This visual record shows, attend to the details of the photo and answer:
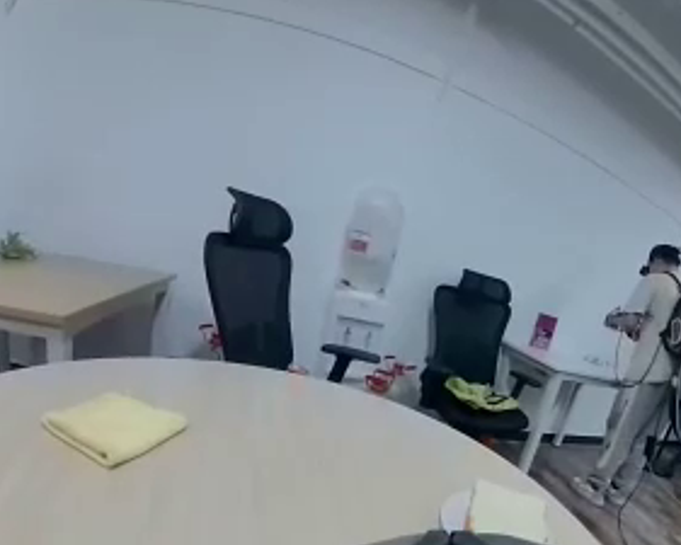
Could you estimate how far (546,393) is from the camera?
5.508 ft

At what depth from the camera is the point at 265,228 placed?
1322 millimetres

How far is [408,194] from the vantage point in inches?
79.25

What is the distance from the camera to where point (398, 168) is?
2.001m

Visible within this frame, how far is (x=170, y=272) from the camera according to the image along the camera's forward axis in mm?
1885

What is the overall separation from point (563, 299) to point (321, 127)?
1846 millimetres

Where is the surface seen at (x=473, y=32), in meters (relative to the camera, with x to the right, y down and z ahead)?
(0.703, -1.479, 2.003)

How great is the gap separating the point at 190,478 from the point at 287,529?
0.450 ft

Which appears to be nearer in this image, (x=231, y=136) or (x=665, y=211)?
(x=231, y=136)

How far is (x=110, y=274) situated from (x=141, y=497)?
136.3 cm

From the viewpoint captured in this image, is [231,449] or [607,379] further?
[607,379]

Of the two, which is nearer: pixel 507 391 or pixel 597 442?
pixel 507 391

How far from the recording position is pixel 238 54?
1883 millimetres

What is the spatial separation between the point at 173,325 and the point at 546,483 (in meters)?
2.280

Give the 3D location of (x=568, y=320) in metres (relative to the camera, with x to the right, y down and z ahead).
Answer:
(1.563, 0.288, 2.202)

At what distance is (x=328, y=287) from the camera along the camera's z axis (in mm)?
1987

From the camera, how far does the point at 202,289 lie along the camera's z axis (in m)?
1.908

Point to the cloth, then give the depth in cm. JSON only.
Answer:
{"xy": [115, 429], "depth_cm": 43.5}
